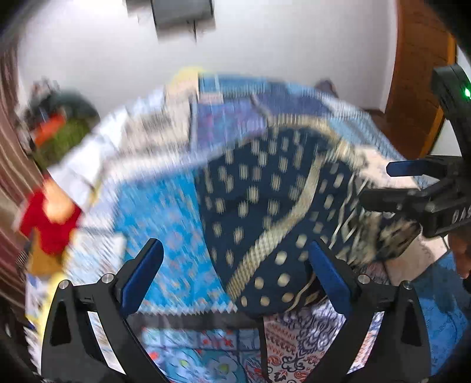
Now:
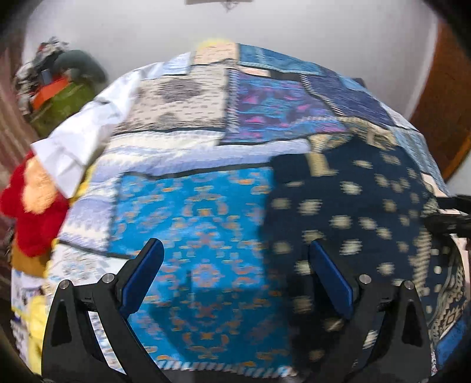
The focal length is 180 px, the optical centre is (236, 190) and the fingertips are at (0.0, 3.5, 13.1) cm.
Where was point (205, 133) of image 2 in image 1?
[176, 149]
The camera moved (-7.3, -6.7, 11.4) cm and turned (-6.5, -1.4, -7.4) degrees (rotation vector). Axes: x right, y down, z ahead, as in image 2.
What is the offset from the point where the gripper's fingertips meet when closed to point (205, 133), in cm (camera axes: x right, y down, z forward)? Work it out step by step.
In image 1: (176, 149)
Lens distortion: too large to triangulate
Depth by eye ≈ 29.7 cm
Right of the camera ≈ -5.3 cm
Down from the camera ≈ -9.8 cm
Offset = (right, down, depth) − fingertips = (-5.3, -9.8, 29.7) − (0.0, 3.5, 13.1) = (-5.3, -13.3, 16.6) cm
If I closed now, would that point be between the fingertips? no
